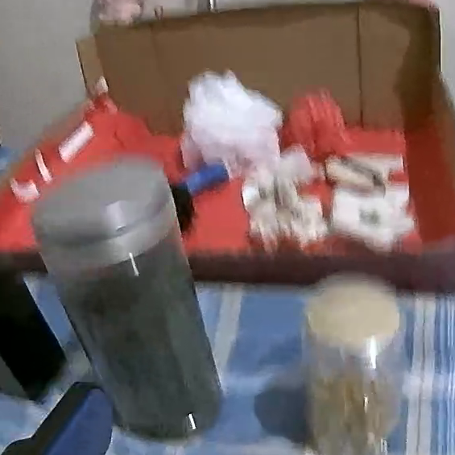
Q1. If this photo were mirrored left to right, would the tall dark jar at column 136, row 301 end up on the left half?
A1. no

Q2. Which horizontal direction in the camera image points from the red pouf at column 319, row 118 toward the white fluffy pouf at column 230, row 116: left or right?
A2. left

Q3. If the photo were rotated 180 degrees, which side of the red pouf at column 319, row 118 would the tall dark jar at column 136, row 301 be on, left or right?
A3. right

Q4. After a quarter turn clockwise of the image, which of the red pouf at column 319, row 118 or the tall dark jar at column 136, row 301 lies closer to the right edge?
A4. the red pouf

